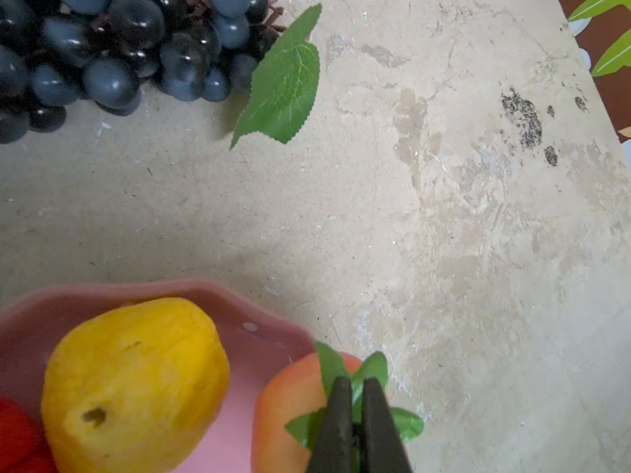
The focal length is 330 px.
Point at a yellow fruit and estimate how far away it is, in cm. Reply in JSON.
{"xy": [137, 377], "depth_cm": 9.1}
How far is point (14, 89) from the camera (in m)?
0.12
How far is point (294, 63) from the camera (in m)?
0.18
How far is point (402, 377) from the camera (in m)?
0.20
